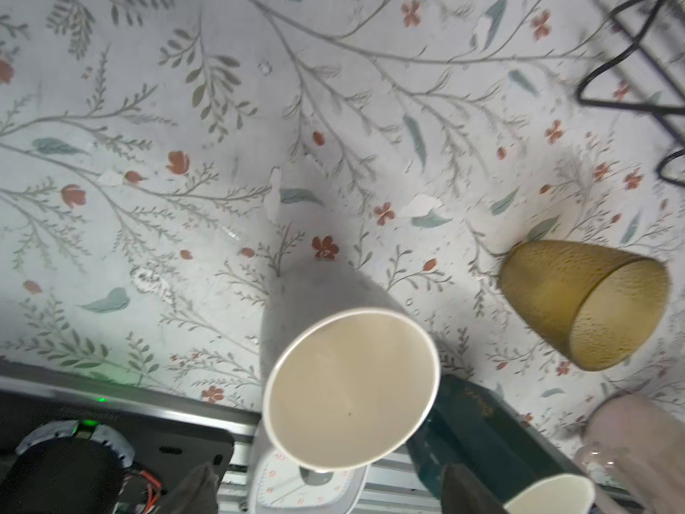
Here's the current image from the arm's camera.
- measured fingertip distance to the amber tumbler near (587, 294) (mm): 178
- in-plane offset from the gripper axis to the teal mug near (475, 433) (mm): right 93 / down 92
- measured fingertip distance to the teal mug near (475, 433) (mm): 164
